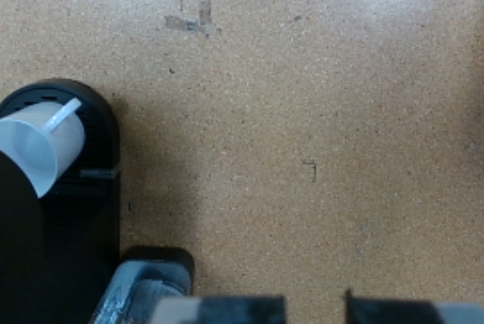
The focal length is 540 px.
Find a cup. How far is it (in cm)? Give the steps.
Position in the image: (41, 136)
Edge pixels: (20, 111), (71, 160)
Size in pixels = √((71 - 20)² + (160 - 111)²) = 71 px
Physical size ≈ 6.1 cm
Depth = focal length × physical size / size in pixels = 540 × 6.1 / 71 = 46.4 cm
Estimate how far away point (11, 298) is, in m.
0.321
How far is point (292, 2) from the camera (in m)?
0.522
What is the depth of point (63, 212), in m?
0.502
